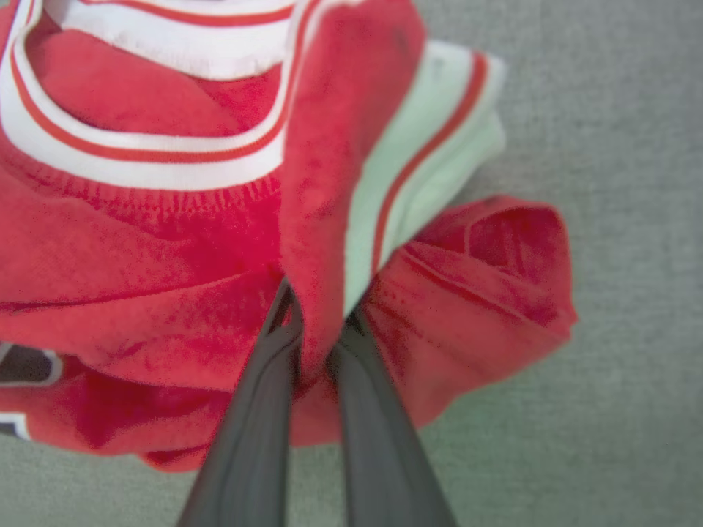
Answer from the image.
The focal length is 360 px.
Query: What distance separates the surface at (580, 206) from the camera? A rough figure will do. Use a full sentence.
Result: Relative to the camera, the surface at (580, 206) sits at a depth of 11cm.
Query: For the log: distance between the surface at (580, 206) and the surface at (542, 193)? A rough figure will do. Use a full sentence.
Result: Measured point to point, the surface at (580, 206) and the surface at (542, 193) are 1cm apart.
Query: Measure how far the surface at (617, 96) and the surface at (545, 147) are from each other. A rough figure will do. Use a full sentence.
Result: The 3D distance between the surface at (617, 96) and the surface at (545, 147) comes to 3cm.
